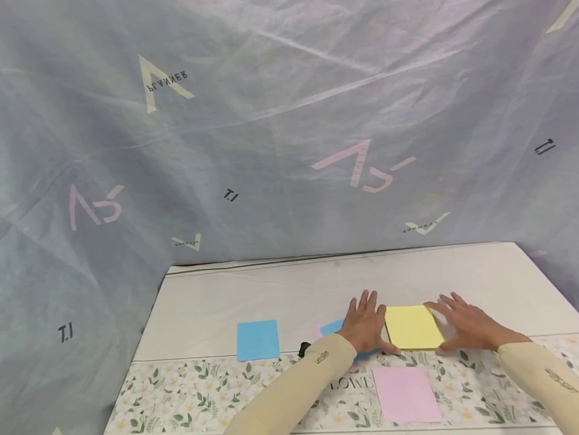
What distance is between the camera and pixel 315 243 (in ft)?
2.57

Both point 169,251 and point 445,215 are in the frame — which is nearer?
point 445,215

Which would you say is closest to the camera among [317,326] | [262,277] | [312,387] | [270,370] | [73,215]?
[312,387]

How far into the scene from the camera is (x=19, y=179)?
418mm

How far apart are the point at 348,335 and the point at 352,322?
43mm

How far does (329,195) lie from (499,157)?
335 mm

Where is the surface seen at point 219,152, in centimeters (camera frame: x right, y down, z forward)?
(-13.7, -14.0, 54.7)

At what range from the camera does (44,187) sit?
18.30 inches

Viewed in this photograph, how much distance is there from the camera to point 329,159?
0.55m

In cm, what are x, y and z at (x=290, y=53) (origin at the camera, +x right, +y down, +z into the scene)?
(0.1, -25.5, 40.1)

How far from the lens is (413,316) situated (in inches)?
37.99

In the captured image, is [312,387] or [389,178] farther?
[389,178]

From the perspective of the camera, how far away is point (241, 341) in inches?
26.78

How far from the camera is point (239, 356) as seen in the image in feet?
2.15

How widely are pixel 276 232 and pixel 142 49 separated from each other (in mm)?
502

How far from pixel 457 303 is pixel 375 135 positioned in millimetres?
445

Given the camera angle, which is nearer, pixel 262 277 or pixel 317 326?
pixel 317 326

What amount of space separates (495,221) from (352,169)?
444 millimetres

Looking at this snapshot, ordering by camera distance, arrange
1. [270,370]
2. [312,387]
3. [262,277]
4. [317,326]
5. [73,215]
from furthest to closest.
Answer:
[262,277] > [317,326] > [270,370] > [73,215] > [312,387]

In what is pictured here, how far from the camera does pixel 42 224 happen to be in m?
0.44

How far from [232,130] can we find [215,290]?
527 millimetres

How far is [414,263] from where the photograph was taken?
31.77 inches

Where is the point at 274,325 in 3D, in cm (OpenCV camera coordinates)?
(-3.9, 29.3, 69.9)
